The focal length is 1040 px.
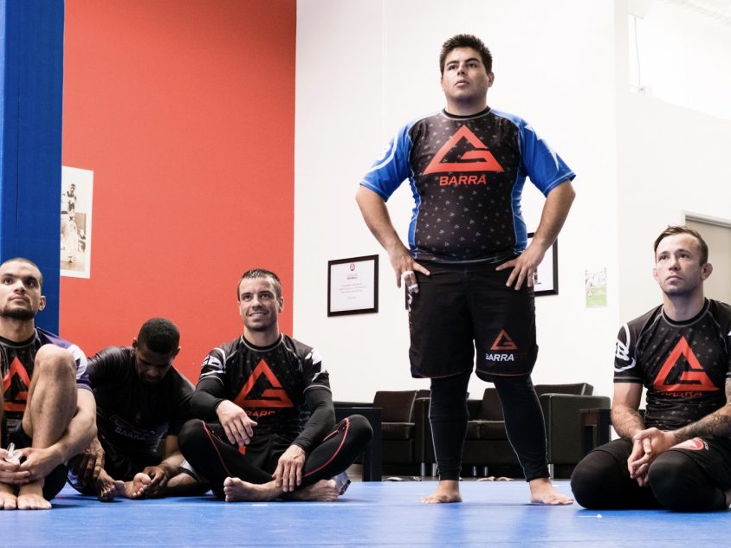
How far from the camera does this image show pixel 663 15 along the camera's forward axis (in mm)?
9405

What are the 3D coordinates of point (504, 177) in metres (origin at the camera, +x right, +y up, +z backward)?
(0.43, 0.30, -3.23)

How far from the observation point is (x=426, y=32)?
10119mm

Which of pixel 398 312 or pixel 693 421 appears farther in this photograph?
pixel 398 312

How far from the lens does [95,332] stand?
9.11m

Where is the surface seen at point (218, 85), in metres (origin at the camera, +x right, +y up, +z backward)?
(-1.47, 1.89, -10.40)

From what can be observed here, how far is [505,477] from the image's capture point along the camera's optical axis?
8.21 meters

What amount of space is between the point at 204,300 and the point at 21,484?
7.11 meters

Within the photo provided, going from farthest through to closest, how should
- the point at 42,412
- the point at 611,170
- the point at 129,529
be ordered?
the point at 611,170
the point at 42,412
the point at 129,529

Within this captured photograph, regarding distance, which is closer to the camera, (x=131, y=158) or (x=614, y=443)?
(x=614, y=443)

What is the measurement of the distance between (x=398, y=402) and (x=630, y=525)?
7.05 m

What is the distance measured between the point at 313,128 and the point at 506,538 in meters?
9.16

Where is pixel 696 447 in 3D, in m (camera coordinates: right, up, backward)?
(0.91, -0.48, -2.86)

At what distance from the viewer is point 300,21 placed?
11.3 m

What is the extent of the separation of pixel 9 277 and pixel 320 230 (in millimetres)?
7679

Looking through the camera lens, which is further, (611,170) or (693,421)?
(611,170)

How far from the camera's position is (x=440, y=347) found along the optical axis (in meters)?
3.18

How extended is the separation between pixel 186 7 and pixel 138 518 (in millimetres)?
8435

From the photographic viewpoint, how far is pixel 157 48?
9.96 metres

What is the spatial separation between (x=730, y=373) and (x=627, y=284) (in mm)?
5621

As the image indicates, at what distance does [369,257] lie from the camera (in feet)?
33.6

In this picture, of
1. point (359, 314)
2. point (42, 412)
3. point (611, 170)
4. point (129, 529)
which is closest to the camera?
point (129, 529)

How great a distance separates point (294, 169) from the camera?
1105 cm
